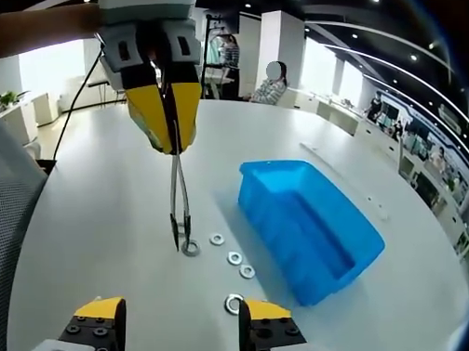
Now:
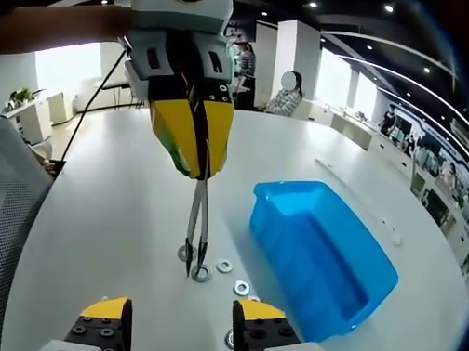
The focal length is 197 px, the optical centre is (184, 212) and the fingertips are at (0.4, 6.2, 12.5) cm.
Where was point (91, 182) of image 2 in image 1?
[80, 180]
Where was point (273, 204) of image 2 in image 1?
[259, 182]
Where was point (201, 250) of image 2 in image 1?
[186, 225]
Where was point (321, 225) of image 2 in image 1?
[306, 200]
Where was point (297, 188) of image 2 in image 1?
[281, 166]
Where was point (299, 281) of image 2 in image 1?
[288, 250]
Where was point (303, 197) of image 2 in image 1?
[288, 175]
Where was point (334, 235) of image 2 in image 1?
[319, 209]
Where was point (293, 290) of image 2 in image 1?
[283, 257]
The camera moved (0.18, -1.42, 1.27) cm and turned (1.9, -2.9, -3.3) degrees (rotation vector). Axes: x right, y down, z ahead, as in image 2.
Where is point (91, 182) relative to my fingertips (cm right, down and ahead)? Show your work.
In image 1: (80, 180)
Lens distortion: too large to triangulate
Depth: about 28.0 cm
Right of the camera: about -14.4 cm
Down from the camera: about -4.7 cm
From the fingertips = (right, down, depth) - fingertips = (-14.4, -4.7, 28.0) - (0.4, 6.2, 12.5) = (-14.8, -10.9, 15.5) cm
Would the fingertips close on that exact spot? no
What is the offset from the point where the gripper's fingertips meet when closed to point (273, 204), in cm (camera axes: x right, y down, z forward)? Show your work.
In image 1: (259, 182)
Lens distortion: too large to triangulate
Depth: about 16.7 cm
Right of the camera: about 8.1 cm
Down from the camera: about -0.7 cm
From the fingertips = (right, down, depth) - fingertips = (8.1, -0.7, 16.7) - (0.4, 6.2, 12.5) = (7.7, -6.9, 4.2) cm
Would the fingertips close on that exact spot? no
